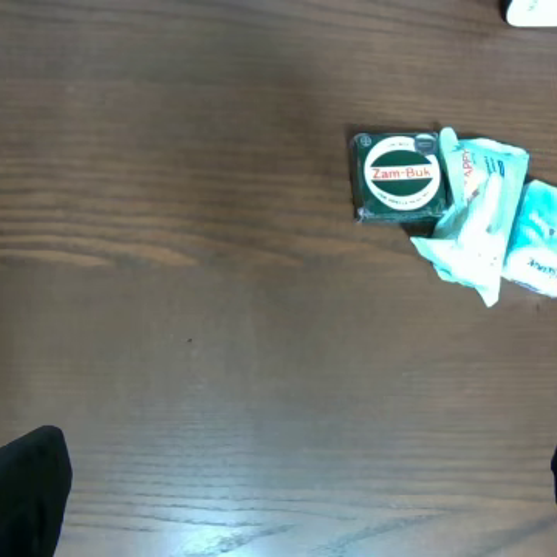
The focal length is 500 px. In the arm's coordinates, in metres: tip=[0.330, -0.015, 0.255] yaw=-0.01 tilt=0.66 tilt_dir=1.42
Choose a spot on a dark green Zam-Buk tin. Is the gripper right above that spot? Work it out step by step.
Dark green Zam-Buk tin: at (401, 187)
Spot straight below the gripper: (262, 399)
Error right in the image ≈ 0.095 m
Error up in the image ≈ 0.150 m
Image right, in the arm's axes = (cos(yaw), sin(yaw)) = (cos(-0.01), sin(-0.01)) = (1.000, -0.010)
Image up, in the arm's axes = (-sin(yaw), cos(yaw)) = (0.010, 1.000)
Move = error right * image right + error up * image up = 0.095 * (1.000, -0.010) + 0.150 * (0.010, 1.000) = (0.097, 0.149) m
Goal = tip + move = (0.330, -0.015) + (0.097, 0.149) = (0.427, 0.134) m
Distance to move = sqrt(0.097^2 + 0.149^2) = 0.178 m
Lined up (within 0.02 m)? 0.178 >= 0.02, so no
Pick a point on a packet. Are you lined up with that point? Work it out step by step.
Packet: at (553, 218)
Spot straight below the gripper: (262, 399)
Error right in the image ≈ 0.206 m
Error up in the image ≈ 0.130 m
Image right, in the arm's axes = (cos(yaw), sin(yaw)) = (cos(-0.01), sin(-0.01)) = (1.000, -0.010)
Image up, in the arm's axes = (-sin(yaw), cos(yaw)) = (0.010, 1.000)
Move = error right * image right + error up * image up = 0.206 * (1.000, -0.010) + 0.130 * (0.010, 1.000) = (0.207, 0.128) m
Goal = tip + move = (0.330, -0.015) + (0.207, 0.128) = (0.537, 0.113) m
Distance to move = sqrt(0.207^2 + 0.128^2) = 0.243 m
Lined up (within 0.02 m)? 0.243 >= 0.02, so no
